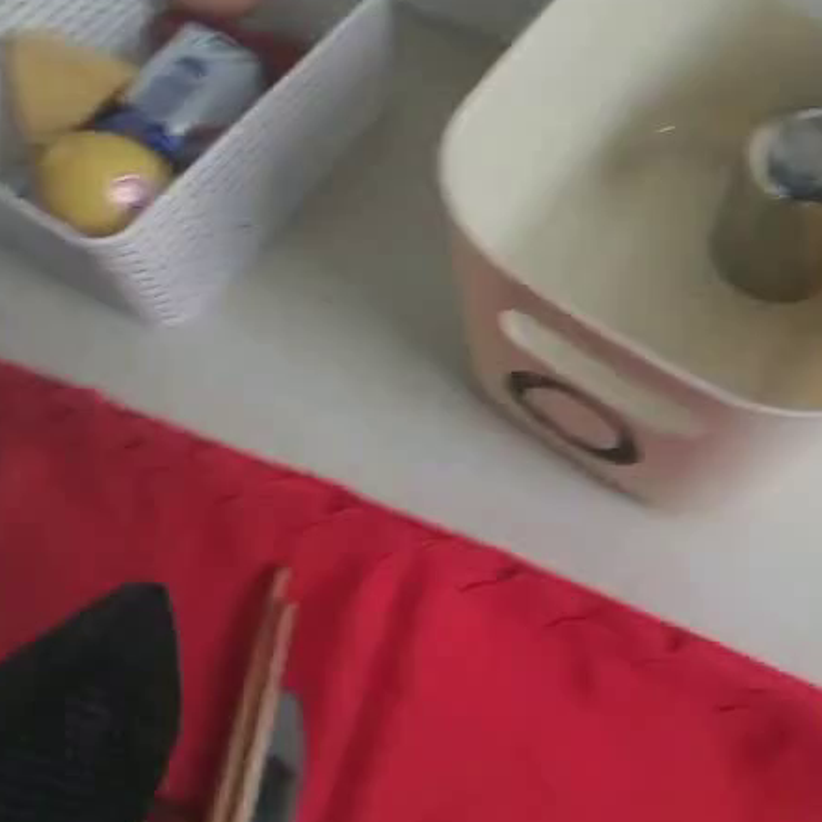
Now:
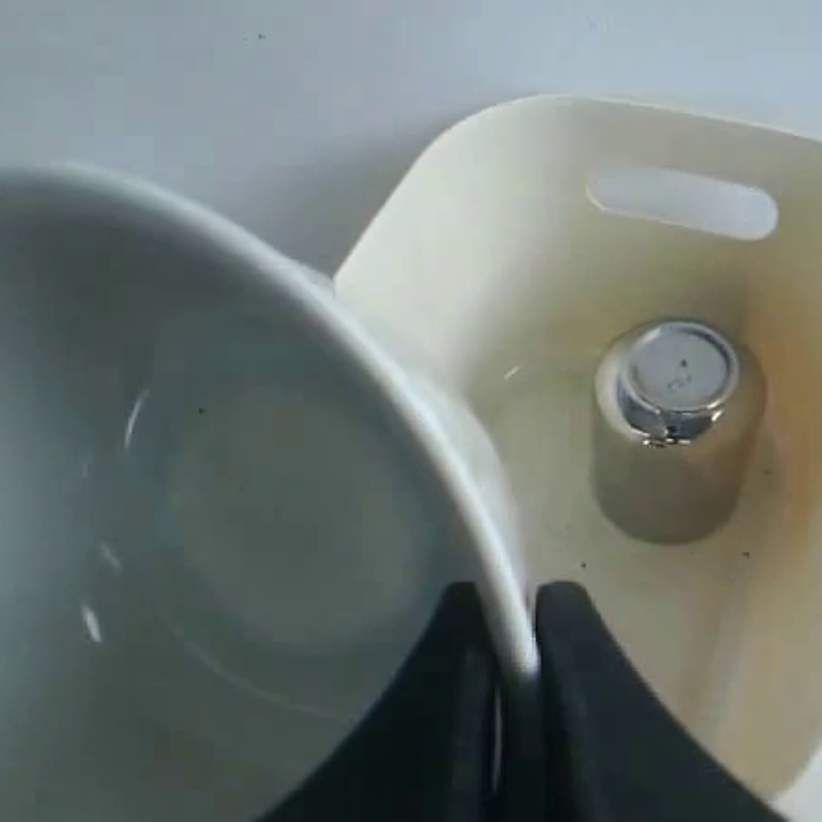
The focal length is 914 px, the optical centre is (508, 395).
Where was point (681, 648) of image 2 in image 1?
[749, 376]
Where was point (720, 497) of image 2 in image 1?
[815, 268]
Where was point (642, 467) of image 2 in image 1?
[767, 220]
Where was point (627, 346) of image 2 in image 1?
[781, 119]
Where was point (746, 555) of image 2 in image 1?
[818, 322]
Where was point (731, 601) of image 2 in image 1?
[798, 352]
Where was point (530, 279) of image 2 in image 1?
[704, 53]
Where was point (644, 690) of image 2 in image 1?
on the gripper
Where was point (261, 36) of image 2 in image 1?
out of view
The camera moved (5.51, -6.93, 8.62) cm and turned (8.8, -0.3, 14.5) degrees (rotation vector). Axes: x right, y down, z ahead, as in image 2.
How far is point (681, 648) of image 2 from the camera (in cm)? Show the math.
In image 1: (749, 376)
Lens distortion: small
Without the rotation = (749, 376) rotated by (-8.8, 0.3, -14.5) degrees = (760, 455)
Parallax in y = 455 - 648 = -193 px
Pixels from centre = 455 - 395 = 60 px
Depth = (focal length × move down - pixels from centre × move ahead) / parallax = (914 × (-6.93) - 60 × 8.62) / (-193) = (-6334.02 - 517.2) / (-193) = -6851.22 / (-193) = 35.5 cm
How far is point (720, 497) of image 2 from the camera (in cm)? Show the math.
In image 1: (815, 268)
Lens distortion: small
Without the rotation = (815, 268) rotated by (-8.8, 0.3, -14.5) degrees = (792, 335)
Parallax in y = 335 - 497 = -162 px
Pixels from centre = 335 - 395 = -60 px
Depth = (focal length × move down - pixels from centre × move ahead) / parallax = (914 × (-6.93) - (-60) × 8.62) / (-162) = (-6334.02 - (-517.2)) / (-162) = -5816.82 / (-162) = 35.9 cm
